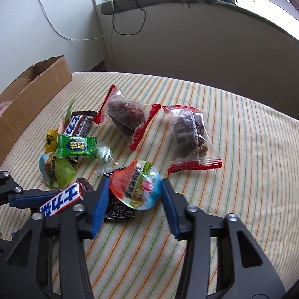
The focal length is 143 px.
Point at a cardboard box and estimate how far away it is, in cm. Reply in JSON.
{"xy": [24, 110], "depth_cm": 19.2}
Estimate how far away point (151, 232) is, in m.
0.104
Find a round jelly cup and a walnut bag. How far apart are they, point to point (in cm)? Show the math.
Round jelly cup: at (137, 184), depth ≈ 10.9 cm
Walnut bag: at (190, 136), depth ≈ 12.3 cm
Difference in the image plane ≈ 6.2 cm
Depth difference = 12.3 - 10.9 = 1.4 cm
Total distance = √(difference in the image plane² + depth difference²) = √(6.2² + 1.4²) = 6.4 cm
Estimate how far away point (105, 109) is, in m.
0.161
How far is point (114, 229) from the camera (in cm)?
10.9
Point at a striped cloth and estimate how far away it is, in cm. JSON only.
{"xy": [236, 161], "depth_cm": 12.5}
